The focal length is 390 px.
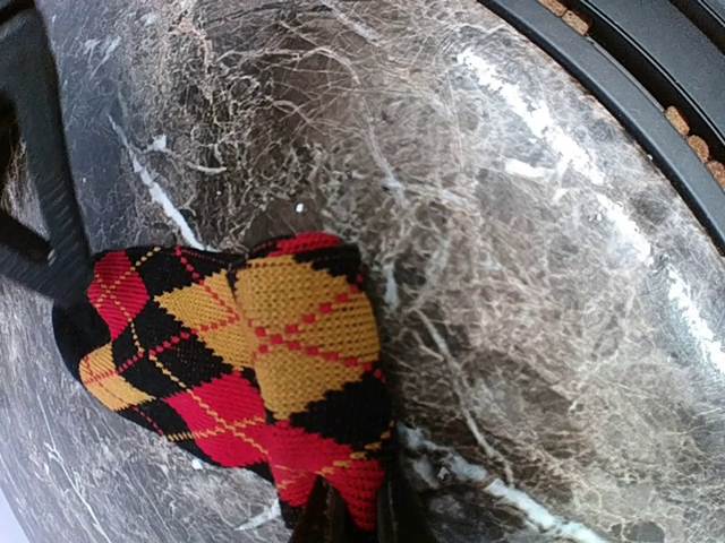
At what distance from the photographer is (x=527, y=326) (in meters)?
0.08

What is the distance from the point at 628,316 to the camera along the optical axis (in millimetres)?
74

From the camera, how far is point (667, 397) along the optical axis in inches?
2.75

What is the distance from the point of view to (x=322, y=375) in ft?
0.25

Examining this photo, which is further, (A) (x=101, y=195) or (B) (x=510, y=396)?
(A) (x=101, y=195)

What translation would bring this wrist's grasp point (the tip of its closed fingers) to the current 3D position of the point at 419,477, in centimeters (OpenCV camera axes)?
(1.6, 0.3, 0.4)

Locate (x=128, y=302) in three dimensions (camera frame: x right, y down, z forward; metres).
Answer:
(-0.082, 0.011, 0.125)

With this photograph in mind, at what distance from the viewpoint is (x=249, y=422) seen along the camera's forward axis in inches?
4.24

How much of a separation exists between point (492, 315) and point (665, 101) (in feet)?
0.24

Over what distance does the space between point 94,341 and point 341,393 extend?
0.12m

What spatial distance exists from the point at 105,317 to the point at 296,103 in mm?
110

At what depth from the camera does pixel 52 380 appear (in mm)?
182

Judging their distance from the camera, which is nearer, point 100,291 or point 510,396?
point 510,396

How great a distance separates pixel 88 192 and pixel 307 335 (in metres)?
0.14

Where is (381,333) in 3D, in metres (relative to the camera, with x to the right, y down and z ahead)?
(0.007, 0.015, 0.098)

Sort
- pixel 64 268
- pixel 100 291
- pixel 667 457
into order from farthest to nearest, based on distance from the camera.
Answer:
1. pixel 100 291
2. pixel 64 268
3. pixel 667 457

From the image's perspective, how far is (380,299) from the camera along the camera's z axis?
3.85 inches

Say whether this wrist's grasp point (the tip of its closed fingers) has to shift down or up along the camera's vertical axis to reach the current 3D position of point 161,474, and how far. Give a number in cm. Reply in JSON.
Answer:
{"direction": "down", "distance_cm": 3.5}

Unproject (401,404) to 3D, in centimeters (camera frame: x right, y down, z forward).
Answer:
(1.3, 3.4, 9.7)

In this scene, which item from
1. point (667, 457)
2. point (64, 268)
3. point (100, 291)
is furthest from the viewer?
point (100, 291)

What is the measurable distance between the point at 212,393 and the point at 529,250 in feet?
0.32

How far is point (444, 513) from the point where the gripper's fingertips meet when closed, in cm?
2.8

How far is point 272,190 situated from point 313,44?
1.79 inches

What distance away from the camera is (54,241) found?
88 mm

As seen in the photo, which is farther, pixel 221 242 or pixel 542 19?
pixel 221 242

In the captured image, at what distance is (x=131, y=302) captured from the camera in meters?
0.12

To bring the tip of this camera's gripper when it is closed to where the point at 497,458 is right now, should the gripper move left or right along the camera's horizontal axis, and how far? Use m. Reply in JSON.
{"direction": "right", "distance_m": 0.035}
